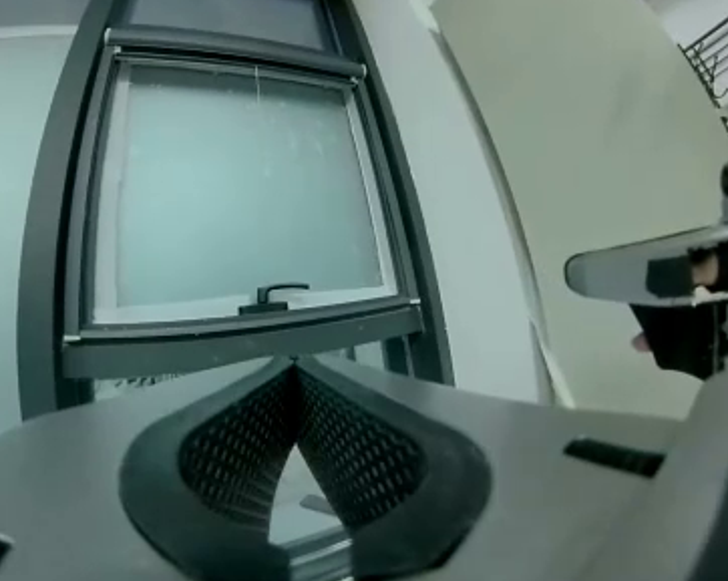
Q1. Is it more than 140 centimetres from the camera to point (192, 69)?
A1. No.

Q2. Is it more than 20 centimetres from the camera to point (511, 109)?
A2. Yes.

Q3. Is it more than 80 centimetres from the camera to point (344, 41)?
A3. Yes.

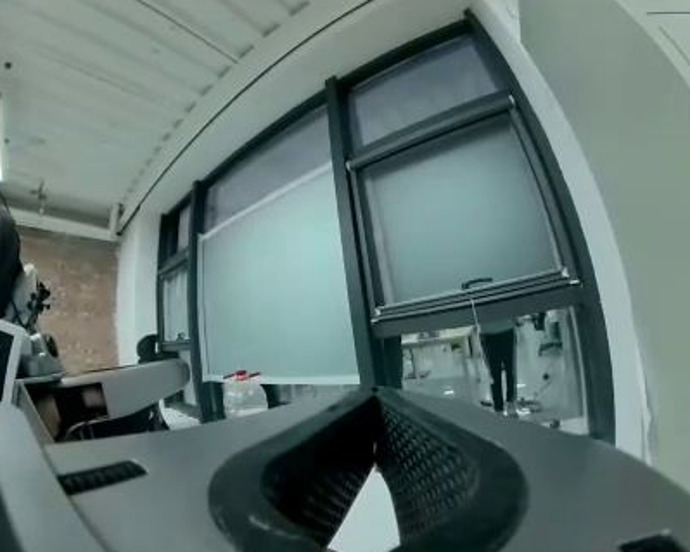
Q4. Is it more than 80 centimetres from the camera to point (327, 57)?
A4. Yes.

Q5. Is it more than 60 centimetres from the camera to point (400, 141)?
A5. Yes.

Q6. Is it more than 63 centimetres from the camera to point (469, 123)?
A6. Yes.

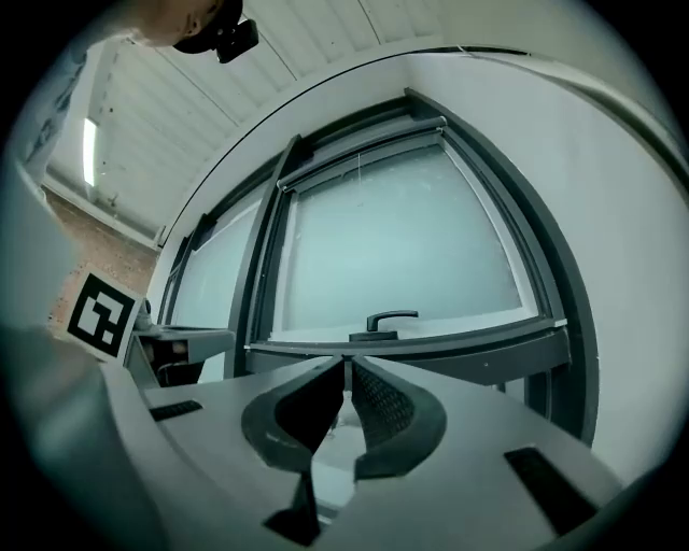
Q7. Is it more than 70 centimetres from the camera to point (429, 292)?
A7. No.

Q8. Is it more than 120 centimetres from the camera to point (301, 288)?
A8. No.

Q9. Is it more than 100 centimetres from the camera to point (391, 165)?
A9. No.

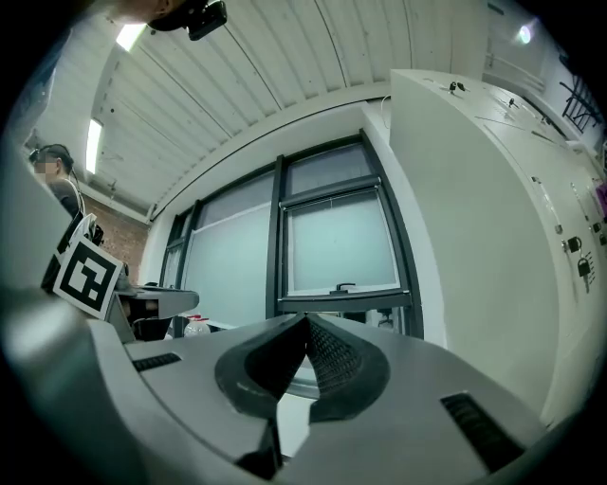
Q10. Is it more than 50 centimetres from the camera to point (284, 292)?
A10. Yes.

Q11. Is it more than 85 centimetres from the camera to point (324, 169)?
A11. Yes.

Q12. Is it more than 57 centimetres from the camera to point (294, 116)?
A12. Yes.

